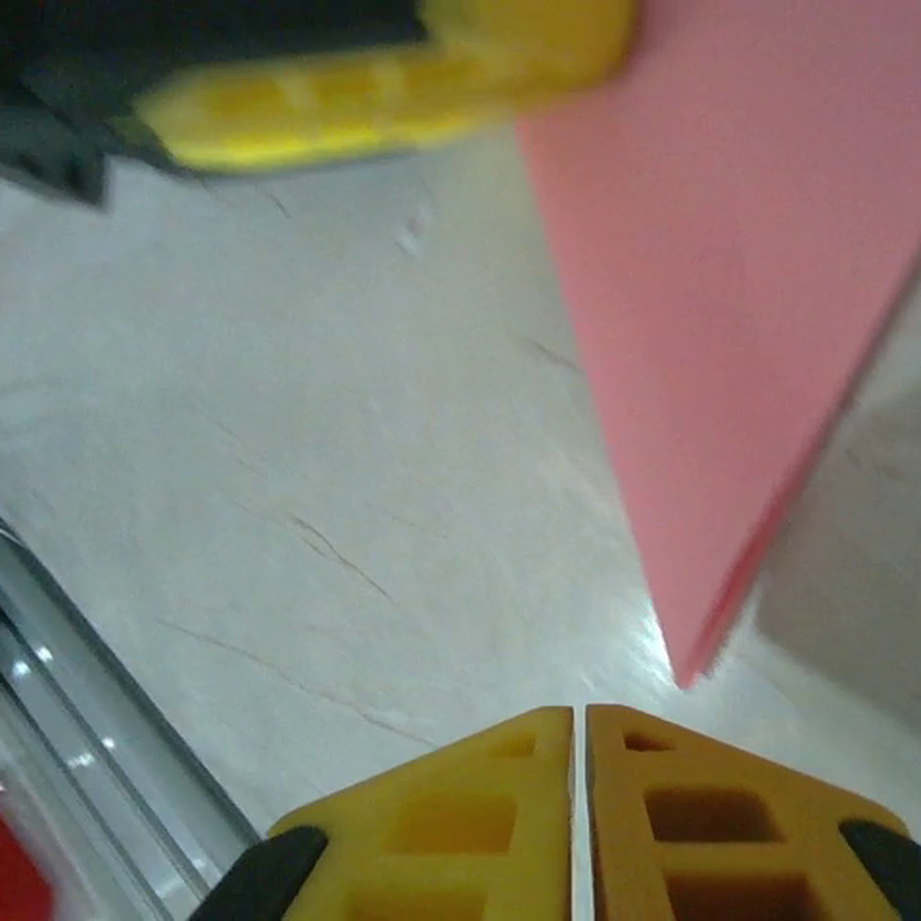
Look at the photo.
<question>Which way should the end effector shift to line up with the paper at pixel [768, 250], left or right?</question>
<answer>right</answer>
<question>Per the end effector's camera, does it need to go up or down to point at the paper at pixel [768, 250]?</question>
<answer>up</answer>
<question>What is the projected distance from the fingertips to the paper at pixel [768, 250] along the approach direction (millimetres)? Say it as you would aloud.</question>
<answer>thirty-five millimetres</answer>
